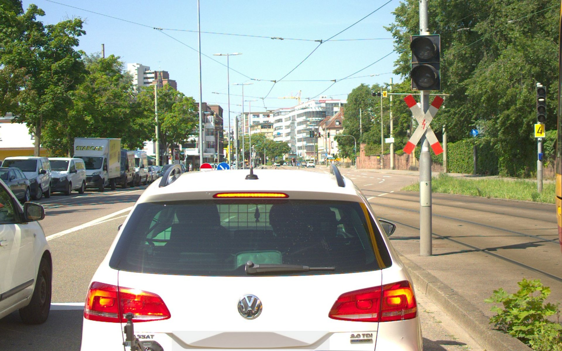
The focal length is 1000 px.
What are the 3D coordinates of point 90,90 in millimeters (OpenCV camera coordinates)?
(-11868, -5089, 63265)

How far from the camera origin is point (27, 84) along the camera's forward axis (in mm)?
47176

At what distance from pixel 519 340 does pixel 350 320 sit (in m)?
3.49

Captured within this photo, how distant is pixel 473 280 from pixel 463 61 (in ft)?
161

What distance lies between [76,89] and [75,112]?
1.53 metres

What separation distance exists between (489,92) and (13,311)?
4724 cm

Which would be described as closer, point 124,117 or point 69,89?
point 69,89

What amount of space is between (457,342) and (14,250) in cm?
370

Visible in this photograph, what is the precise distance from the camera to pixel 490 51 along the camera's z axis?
57.3 metres

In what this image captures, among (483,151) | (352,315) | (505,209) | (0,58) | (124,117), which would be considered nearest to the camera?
(352,315)

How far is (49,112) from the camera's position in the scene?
55153 mm

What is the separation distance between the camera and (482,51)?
5630 centimetres

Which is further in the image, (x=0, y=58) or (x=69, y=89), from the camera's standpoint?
(x=69, y=89)

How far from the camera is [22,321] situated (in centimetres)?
866

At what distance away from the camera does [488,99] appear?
60.0m

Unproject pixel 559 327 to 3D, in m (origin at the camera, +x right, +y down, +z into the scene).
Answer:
(2.26, 1.25, 8.10)

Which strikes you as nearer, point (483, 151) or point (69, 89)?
point (69, 89)

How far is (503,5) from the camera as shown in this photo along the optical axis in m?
55.0

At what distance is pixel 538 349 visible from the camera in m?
7.41

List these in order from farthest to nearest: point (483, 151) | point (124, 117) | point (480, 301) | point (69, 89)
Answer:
point (124, 117) → point (483, 151) → point (69, 89) → point (480, 301)

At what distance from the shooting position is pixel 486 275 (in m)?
11.6

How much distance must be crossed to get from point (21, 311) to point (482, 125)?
54.4 metres

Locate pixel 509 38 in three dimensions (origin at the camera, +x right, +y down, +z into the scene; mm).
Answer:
(12618, -7284, 55018)
